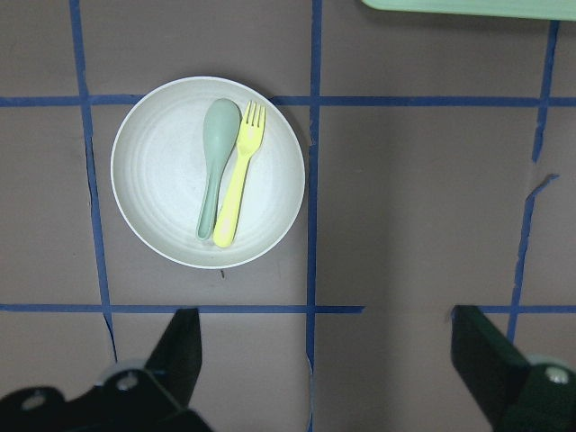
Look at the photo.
Question: Say the depth of the yellow fork. In centimetres, please. No need to be exact. Write numbers in words.
Answer: forty-four centimetres

Question: distance from camera to pixel (414, 265), in centimetres? No need to be exact. Write numbers in words.
Answer: forty-seven centimetres

Question: Give me the range from the camera to pixel (199, 82). In centimetres, please. No need to be exact. Write numbers in words.
Answer: forty-one centimetres

